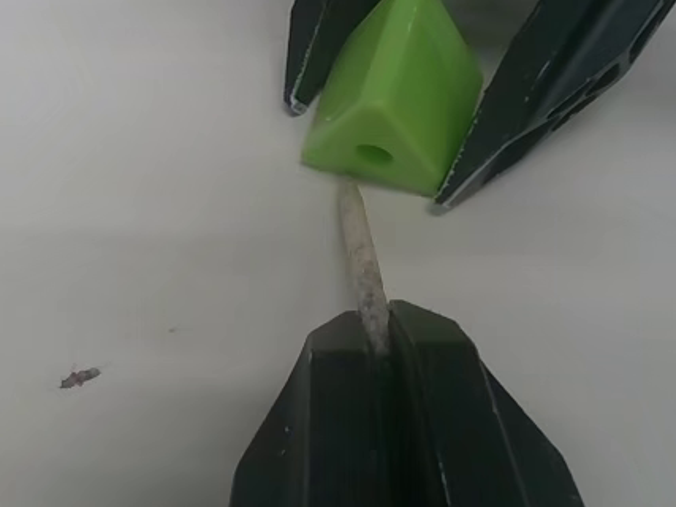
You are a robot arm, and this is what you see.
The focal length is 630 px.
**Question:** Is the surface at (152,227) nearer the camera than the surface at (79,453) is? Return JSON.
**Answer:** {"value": false}

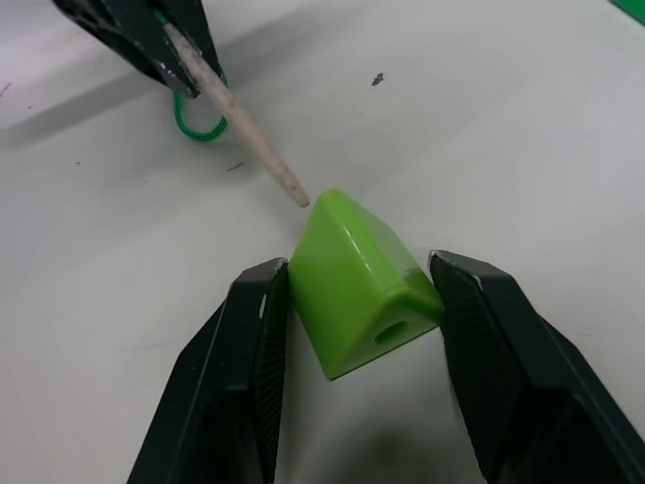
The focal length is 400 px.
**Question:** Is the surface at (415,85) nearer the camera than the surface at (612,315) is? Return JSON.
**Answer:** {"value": false}

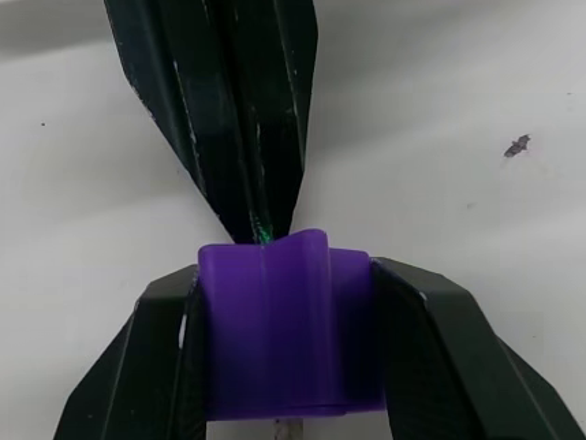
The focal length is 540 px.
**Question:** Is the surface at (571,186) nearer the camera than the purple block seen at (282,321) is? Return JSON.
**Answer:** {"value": false}

